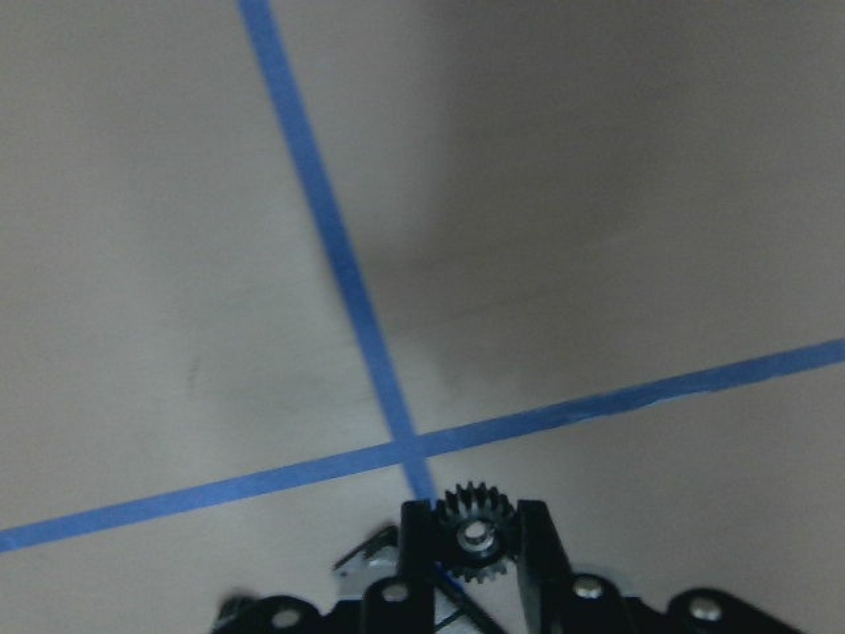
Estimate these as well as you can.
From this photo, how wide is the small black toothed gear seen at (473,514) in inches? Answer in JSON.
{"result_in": 0.7}
